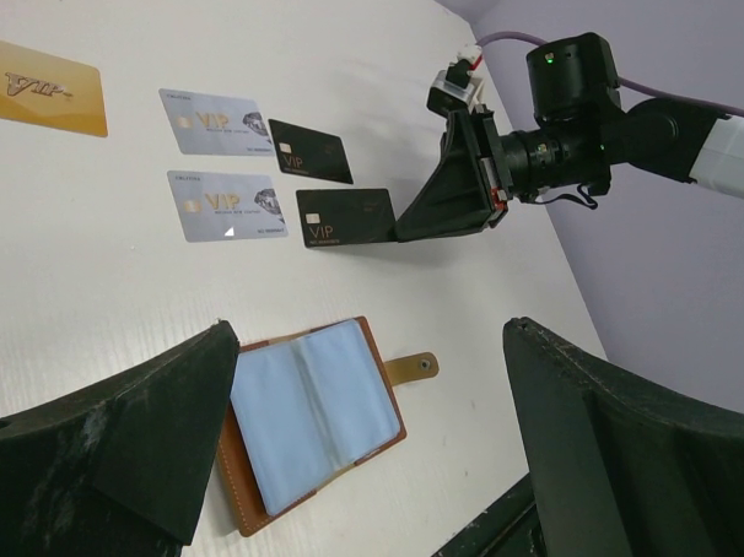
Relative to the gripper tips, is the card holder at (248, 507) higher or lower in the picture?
Lower.
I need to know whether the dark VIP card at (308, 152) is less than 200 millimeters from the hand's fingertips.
No.
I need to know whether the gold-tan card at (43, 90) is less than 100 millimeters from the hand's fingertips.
No.
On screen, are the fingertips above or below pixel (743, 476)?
Above.
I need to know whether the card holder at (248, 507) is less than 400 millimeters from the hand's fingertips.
Yes.
